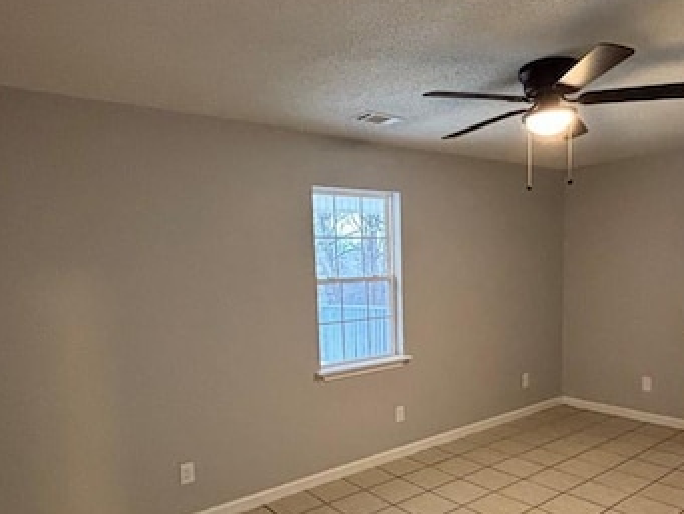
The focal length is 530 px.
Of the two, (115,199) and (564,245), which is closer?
(115,199)

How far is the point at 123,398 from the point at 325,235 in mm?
1621

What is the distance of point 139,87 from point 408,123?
4.95 ft

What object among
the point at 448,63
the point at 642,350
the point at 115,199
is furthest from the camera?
the point at 642,350

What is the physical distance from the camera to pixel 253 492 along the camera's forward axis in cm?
314

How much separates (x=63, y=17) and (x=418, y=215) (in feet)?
8.55

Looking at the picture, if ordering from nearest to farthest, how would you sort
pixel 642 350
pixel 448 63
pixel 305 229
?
pixel 448 63
pixel 305 229
pixel 642 350

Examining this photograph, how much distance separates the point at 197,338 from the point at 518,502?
2.14m

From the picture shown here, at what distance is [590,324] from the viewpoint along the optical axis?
4.85m

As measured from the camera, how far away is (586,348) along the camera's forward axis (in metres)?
4.86

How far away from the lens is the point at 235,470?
3088mm

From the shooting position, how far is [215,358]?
3.06m

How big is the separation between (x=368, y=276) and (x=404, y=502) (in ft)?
5.18

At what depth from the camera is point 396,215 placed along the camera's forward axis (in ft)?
13.0

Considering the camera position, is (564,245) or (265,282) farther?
(564,245)

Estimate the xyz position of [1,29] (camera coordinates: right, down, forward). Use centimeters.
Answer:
(-119, -78, 208)

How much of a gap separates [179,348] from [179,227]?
2.17 ft

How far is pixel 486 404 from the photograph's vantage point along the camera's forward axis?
4.43m

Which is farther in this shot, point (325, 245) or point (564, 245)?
point (564, 245)

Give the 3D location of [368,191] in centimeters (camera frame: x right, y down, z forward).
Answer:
(20, -43, 378)

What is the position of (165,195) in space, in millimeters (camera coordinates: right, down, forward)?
(-930, -300, 2962)

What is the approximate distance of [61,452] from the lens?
8.50 ft

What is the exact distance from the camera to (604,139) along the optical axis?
152 inches
